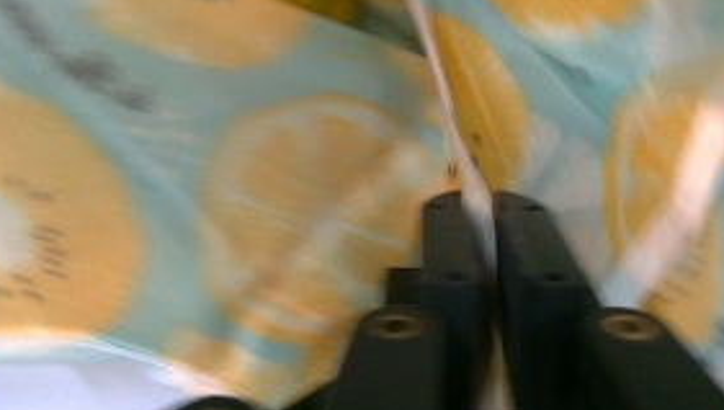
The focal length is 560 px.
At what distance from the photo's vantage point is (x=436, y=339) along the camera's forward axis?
66 mm

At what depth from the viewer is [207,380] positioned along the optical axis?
0.310ft

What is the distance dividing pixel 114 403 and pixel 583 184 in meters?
0.109

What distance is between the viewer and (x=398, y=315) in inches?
2.77

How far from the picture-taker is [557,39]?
0.353 feet

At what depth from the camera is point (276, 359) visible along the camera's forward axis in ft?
0.309

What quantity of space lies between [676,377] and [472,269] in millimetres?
30

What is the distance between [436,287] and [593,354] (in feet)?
0.072

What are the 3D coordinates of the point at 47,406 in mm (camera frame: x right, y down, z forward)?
(-67, 43, 128)

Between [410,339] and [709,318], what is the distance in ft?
0.268

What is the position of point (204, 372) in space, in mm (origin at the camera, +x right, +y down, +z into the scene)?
(-25, 27, 94)

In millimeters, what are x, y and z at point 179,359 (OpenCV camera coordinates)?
(-29, 25, 94)

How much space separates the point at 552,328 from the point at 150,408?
84mm

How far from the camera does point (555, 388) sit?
0.072 meters

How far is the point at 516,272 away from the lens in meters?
0.076

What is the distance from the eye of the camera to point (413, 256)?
0.097 metres

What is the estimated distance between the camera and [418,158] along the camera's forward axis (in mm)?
100
